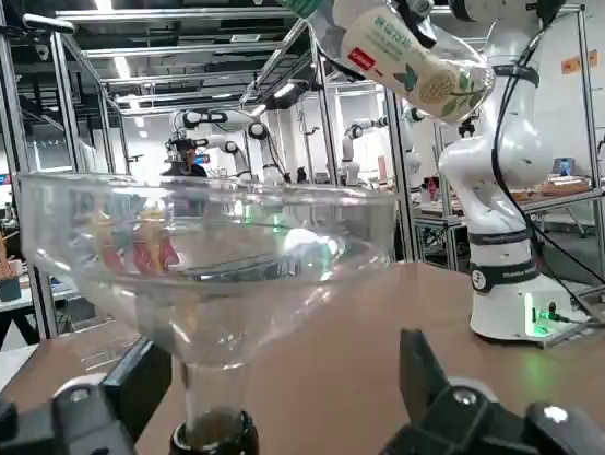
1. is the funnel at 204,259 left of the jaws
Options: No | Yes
Yes
